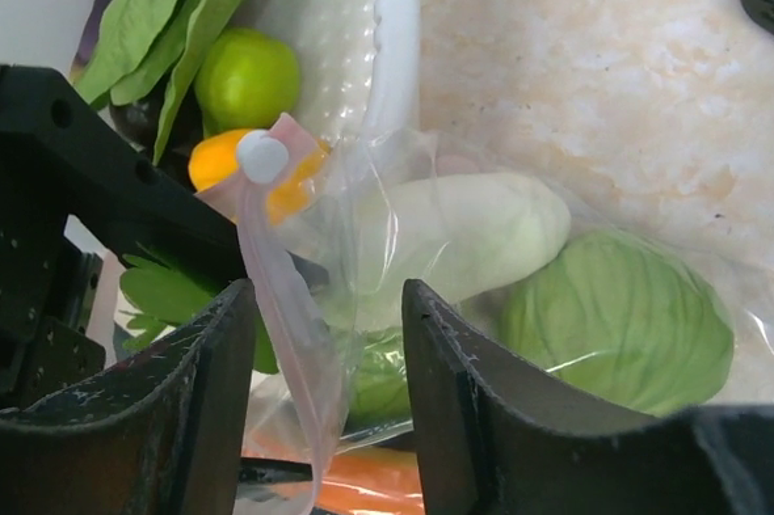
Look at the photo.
the green cabbage at <611, 319> forward distance from tips along the gripper's axis: 1.5 inches
the green cabbage at <611, 319> L-R distance from jaws: 4.7 inches to the right
